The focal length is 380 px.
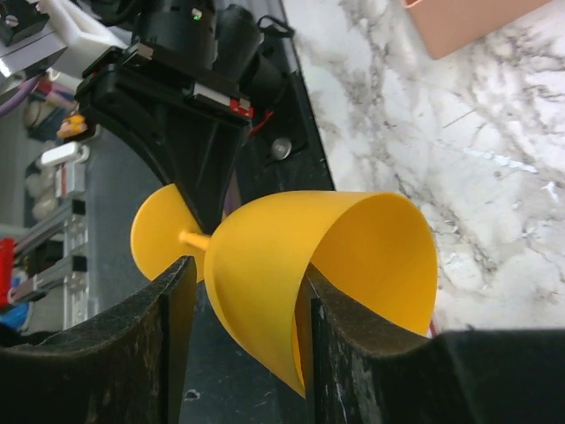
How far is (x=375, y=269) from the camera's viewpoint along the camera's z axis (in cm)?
19.1

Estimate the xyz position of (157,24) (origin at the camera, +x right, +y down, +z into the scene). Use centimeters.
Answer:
(-8.1, -12.1, 24.2)

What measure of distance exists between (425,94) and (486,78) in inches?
2.15

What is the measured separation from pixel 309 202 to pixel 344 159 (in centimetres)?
28.9

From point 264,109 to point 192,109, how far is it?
0.255 m

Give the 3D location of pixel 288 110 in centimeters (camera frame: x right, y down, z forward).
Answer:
(0.7, -12.7, 48.3)

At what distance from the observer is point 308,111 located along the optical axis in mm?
473

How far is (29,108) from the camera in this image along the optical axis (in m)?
2.351

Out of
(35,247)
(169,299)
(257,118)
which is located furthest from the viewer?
(35,247)

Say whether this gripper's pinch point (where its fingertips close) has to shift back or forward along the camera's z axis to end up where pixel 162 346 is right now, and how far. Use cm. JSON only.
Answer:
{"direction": "back", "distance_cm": 5.8}

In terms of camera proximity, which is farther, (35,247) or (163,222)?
(35,247)

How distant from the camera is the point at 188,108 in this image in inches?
9.52

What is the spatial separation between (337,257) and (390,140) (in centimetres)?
24.9

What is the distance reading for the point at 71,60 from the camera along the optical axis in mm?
218

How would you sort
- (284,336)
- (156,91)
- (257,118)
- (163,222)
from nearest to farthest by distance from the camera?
(284,336) → (156,91) → (163,222) → (257,118)

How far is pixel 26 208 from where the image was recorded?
2065 mm

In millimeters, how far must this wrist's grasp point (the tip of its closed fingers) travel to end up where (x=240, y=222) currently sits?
23

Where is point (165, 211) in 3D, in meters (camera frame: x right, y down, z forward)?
(-0.079, 0.000, 0.253)

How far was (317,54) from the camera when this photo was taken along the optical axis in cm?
48.0

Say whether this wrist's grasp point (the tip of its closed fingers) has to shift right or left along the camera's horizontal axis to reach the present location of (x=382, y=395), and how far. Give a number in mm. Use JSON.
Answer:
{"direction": "right", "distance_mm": 27}

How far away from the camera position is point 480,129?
35.6 cm

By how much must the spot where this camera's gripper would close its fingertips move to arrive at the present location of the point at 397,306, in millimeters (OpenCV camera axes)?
(70, 25, 39)

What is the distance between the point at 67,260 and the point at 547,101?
737 millimetres

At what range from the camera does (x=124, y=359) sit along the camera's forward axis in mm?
66

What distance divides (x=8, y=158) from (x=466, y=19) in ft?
7.991

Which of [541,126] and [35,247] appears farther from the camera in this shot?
[35,247]

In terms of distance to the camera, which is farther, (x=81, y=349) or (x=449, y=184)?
(x=449, y=184)
